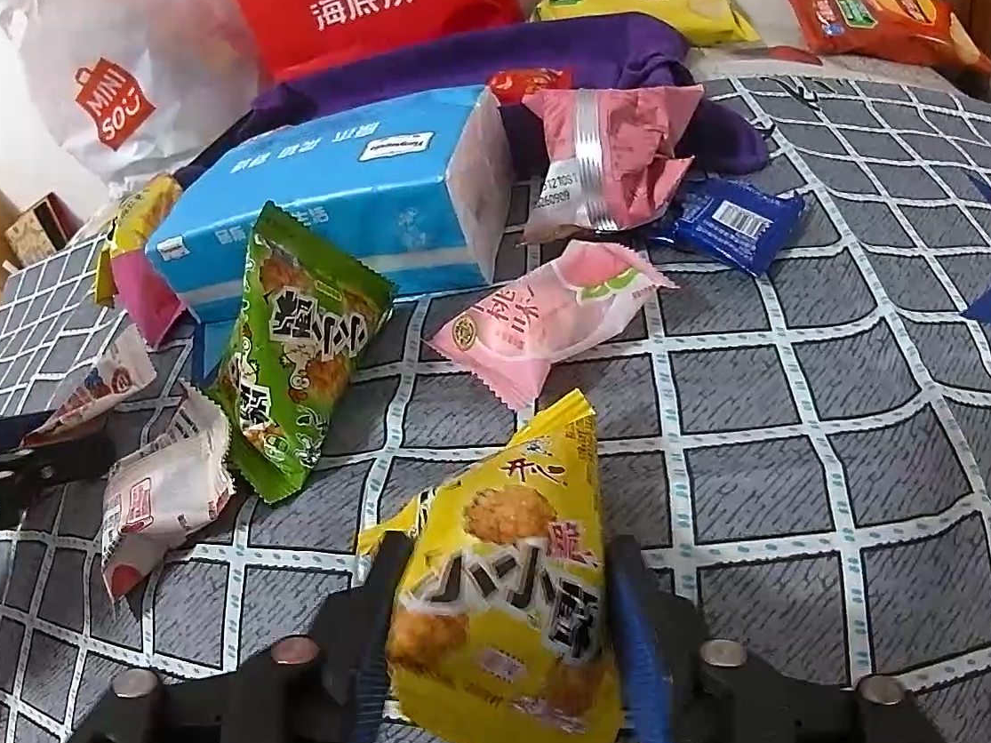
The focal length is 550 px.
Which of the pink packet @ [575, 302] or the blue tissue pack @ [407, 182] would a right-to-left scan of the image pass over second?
the blue tissue pack
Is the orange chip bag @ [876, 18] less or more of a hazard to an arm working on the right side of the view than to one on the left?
more
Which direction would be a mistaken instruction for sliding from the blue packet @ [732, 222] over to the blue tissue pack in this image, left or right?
right
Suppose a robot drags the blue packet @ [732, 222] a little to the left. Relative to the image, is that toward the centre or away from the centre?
toward the centre
